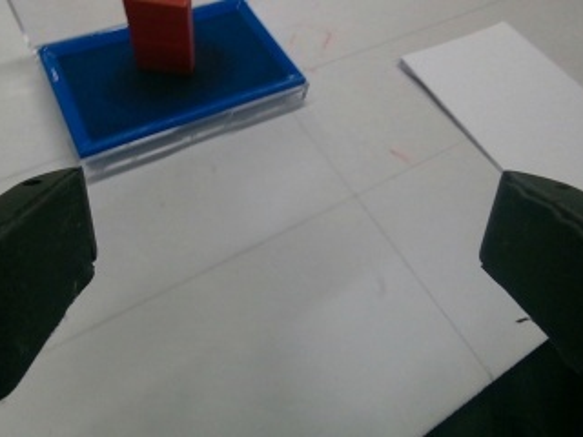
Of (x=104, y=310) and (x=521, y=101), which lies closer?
(x=104, y=310)

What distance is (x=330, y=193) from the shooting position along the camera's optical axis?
21.5 centimetres

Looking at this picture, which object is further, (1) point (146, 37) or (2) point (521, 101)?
(2) point (521, 101)

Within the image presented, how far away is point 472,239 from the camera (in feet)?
0.71

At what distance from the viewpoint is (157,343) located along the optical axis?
0.16 m

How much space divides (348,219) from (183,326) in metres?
0.10

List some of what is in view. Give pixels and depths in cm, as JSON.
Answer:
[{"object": "blue tray", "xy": [170, 88], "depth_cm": 21.3}, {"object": "table", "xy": [312, 37], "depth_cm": 27.4}, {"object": "red block", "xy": [159, 31], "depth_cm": 19.6}]

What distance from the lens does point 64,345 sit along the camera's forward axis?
0.16m

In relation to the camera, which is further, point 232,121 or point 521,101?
point 521,101

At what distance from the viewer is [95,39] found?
0.718 feet

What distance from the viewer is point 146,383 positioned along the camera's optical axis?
0.510 ft

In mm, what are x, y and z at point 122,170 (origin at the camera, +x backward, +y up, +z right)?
(-201, 25, -89)

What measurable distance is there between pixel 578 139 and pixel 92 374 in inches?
12.03

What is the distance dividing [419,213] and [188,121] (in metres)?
0.13

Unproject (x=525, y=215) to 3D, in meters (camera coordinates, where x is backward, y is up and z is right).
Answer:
(-0.080, 0.001, 0.045)

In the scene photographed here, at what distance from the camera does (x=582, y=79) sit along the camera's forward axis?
0.29 m

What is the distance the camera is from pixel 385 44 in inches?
11.07

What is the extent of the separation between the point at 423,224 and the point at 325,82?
0.361 feet
